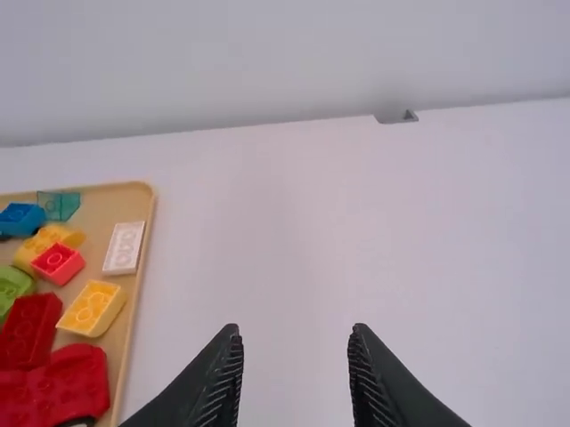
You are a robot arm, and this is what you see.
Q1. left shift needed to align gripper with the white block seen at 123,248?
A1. Yes

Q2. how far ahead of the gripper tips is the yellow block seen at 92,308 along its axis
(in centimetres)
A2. 16.3

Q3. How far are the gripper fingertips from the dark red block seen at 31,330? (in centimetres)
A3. 29.3

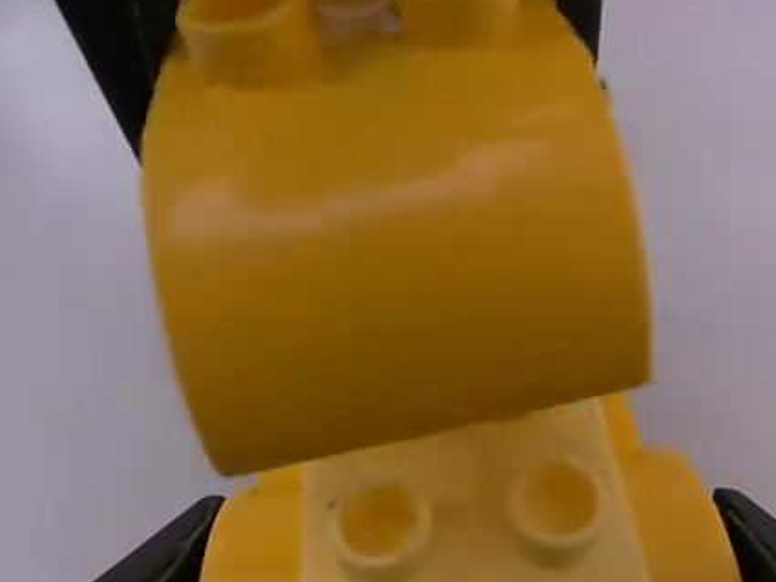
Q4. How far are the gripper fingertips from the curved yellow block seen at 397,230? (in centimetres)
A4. 5.9

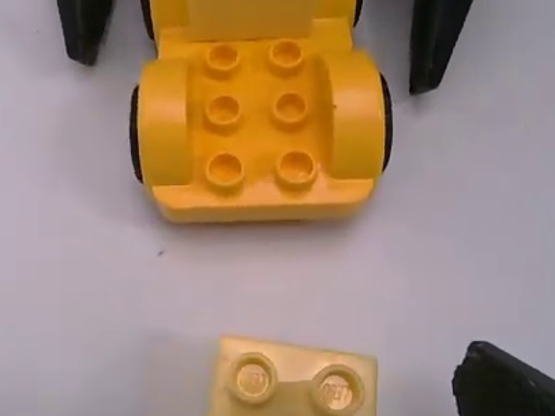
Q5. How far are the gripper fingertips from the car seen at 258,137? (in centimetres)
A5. 5.7

